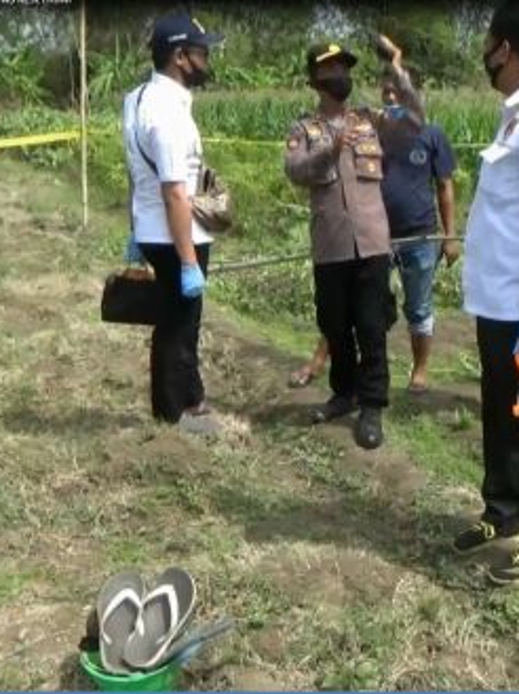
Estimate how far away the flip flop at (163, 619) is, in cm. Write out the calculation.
Opposite edges: (186, 570), (133, 669)
Actual size ≈ 32.7 cm
Size in the image = sqrt((186 - 133)^2 + (669 - 570)^2) = 112 px
Focal length ≈ 1050 px
Distance = focal length * actual size / size in the image = 1050 * 32.7 / 112 = 306.6 cm
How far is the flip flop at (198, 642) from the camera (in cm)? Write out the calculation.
Opposite edges: (167, 661), (225, 617)
Actual size ≈ 20.5 cm
Size in the image = sqrt((225 - 167)^2 + (661 - 617)^2) = 73 px
Distance = focal length * actual size / size in the image = 1050 * 20.5 / 73 = 294.9 cm
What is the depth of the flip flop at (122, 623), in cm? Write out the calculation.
Opposite edges: (125, 572), (106, 671)
Actual size ≈ 29.3 cm
Size in the image = sqrt((125 - 106)^2 + (671 - 572)^2) = 101 px
Distance = focal length * actual size / size in the image = 1050 * 29.3 / 101 = 304.6 cm
